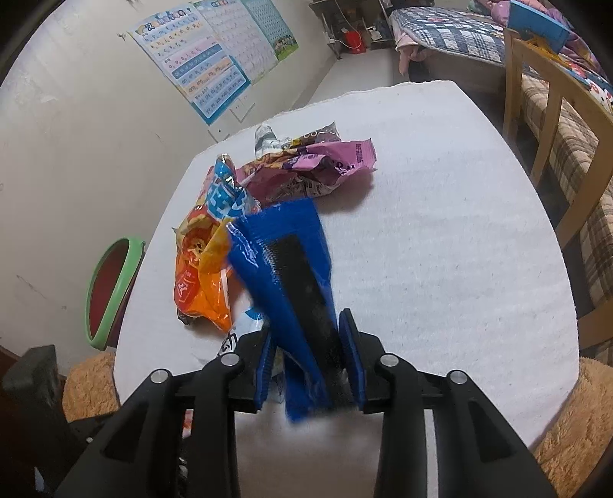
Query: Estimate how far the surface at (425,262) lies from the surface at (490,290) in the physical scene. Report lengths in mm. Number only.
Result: 56
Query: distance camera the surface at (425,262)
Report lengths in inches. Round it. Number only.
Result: 6
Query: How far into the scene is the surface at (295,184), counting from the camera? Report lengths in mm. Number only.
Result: 219
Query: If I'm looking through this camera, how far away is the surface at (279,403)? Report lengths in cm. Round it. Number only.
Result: 15
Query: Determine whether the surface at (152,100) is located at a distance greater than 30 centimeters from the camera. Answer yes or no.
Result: yes
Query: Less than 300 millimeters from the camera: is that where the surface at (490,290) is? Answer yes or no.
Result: yes
